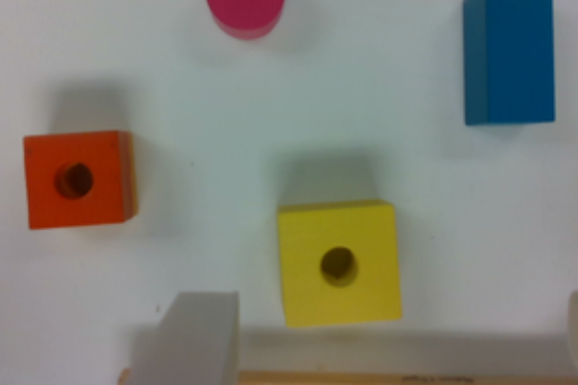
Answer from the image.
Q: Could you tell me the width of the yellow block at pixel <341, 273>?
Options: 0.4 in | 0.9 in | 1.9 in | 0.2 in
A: 1.9 in
